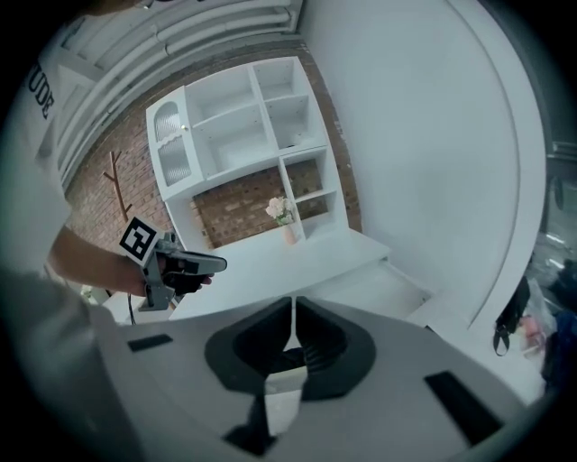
Is the separation between the spot at <350, 134> and the camera under 200 cm?
a. No
b. Yes
b. Yes
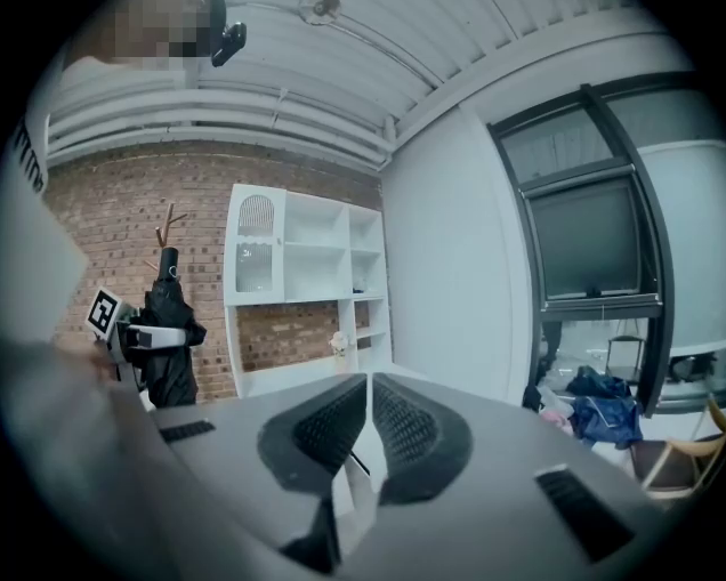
Is the separation between the spot at <426, 255> and the camera under 60 cm?
a. No
b. Yes
a. No
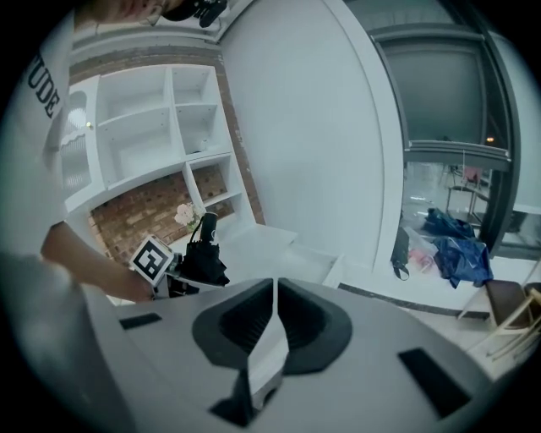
Is the separation between the spot at <374, 174> and the camera under 30 cm?
a. Yes
b. No
b. No
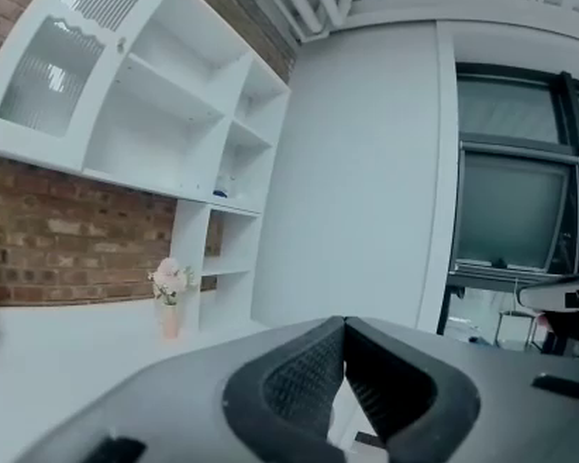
Is the separation between the spot at <142, 213> and the camera under 40 cm?
a. No
b. Yes
a. No
